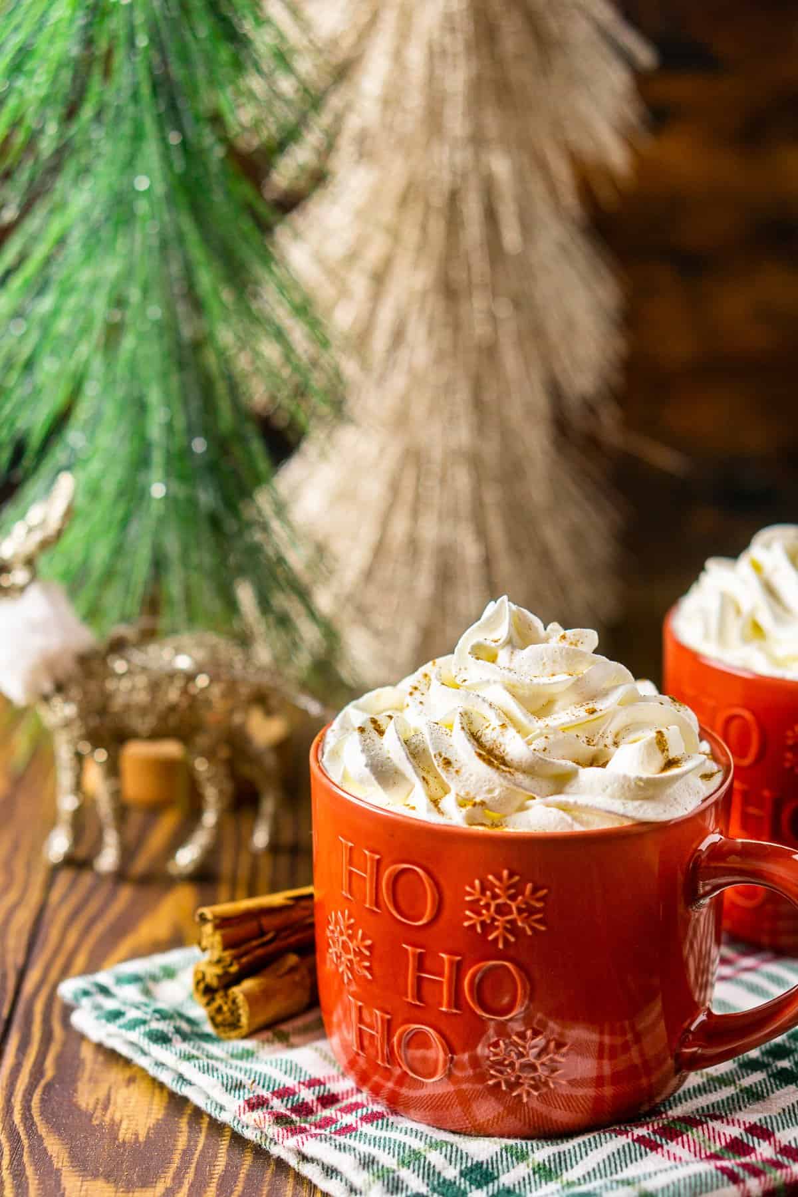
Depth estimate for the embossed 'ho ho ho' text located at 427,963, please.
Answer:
approximately 44.6cm
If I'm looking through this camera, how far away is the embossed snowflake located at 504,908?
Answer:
approximately 43.6cm
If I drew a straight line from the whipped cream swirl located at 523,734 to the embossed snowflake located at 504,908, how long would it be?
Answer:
approximately 4.2cm
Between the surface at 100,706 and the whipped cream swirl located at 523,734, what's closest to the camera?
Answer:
the whipped cream swirl located at 523,734
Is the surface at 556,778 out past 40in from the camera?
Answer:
no
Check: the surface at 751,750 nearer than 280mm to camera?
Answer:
no
